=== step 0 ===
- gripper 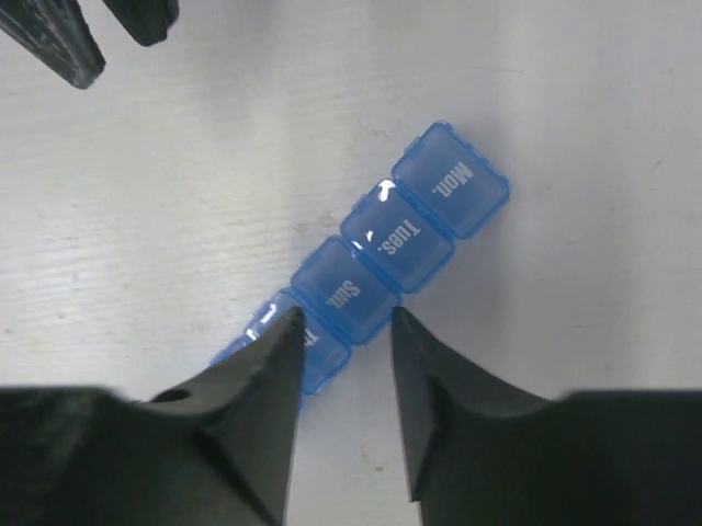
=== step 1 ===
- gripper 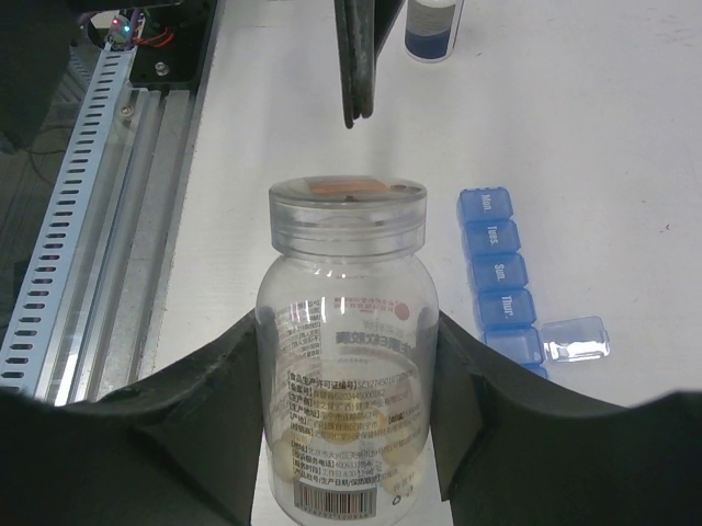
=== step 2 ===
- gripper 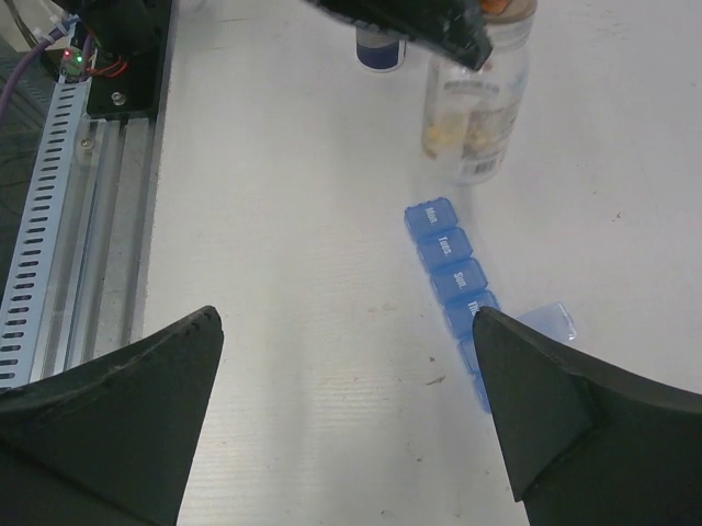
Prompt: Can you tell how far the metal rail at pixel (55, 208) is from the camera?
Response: approximately 0.392 m

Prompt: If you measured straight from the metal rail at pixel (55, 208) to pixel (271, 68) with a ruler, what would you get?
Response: approximately 0.250 m

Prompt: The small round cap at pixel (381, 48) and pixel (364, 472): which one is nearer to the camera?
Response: pixel (364, 472)

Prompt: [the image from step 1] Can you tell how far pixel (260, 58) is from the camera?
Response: approximately 0.436 m

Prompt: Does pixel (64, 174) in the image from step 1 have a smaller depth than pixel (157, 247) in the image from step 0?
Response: no

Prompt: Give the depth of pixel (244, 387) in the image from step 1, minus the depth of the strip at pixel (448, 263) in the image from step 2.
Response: -0.229 m

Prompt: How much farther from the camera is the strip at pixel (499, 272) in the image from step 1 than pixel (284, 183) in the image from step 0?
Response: 0.133 m

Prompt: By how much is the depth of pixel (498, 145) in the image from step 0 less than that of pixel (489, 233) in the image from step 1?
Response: 0.154 m

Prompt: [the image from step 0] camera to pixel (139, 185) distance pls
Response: approximately 0.189 m

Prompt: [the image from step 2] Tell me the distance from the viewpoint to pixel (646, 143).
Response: approximately 0.392 m

